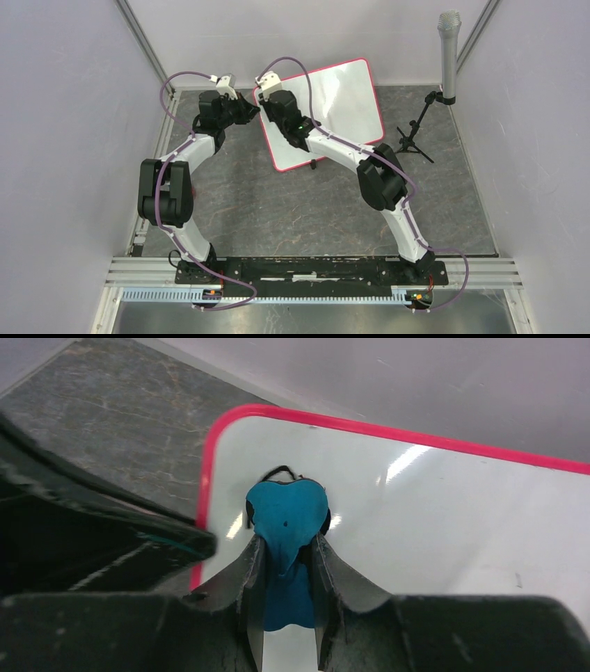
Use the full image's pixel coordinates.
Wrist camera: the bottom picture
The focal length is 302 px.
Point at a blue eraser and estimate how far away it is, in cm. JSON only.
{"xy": [286, 512], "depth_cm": 13.5}
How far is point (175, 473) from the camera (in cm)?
36.1
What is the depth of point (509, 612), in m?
0.033
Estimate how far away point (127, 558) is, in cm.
12.3
